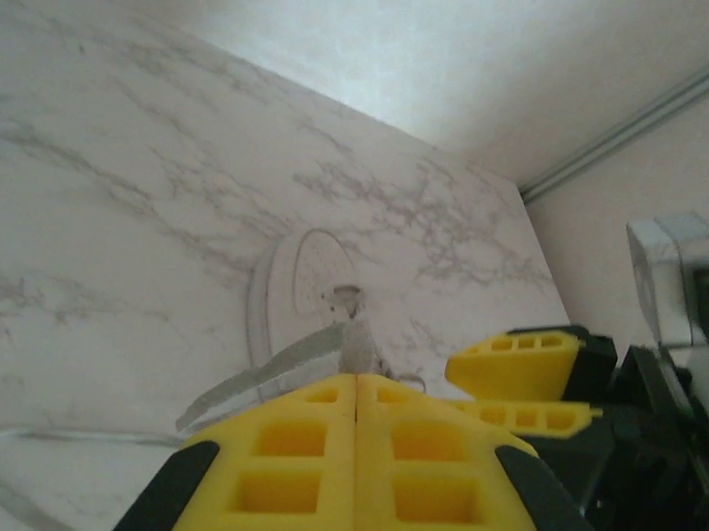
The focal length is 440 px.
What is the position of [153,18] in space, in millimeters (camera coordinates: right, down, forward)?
(-221, -272, 474)

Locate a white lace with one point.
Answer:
(357, 337)

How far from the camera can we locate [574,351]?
20.0cm

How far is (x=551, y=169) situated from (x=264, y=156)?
0.638 meters

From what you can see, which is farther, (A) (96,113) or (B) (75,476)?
(A) (96,113)

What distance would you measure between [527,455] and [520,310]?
0.666 meters

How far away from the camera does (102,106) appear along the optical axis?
1.272 feet

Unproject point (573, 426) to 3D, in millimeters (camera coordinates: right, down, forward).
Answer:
(77, 57, 150)

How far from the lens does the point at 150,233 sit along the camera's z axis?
36.3 centimetres

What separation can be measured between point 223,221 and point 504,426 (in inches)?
12.81

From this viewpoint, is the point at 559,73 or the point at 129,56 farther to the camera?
the point at 559,73

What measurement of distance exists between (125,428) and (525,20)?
0.623 metres

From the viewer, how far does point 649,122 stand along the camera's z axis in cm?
74.7

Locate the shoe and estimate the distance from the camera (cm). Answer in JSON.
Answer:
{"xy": [305, 290], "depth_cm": 36.9}

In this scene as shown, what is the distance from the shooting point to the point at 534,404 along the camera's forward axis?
16.6cm

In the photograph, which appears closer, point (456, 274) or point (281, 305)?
point (281, 305)

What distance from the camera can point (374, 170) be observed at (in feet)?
1.995

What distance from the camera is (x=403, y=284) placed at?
536 mm

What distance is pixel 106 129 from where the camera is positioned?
0.381 meters
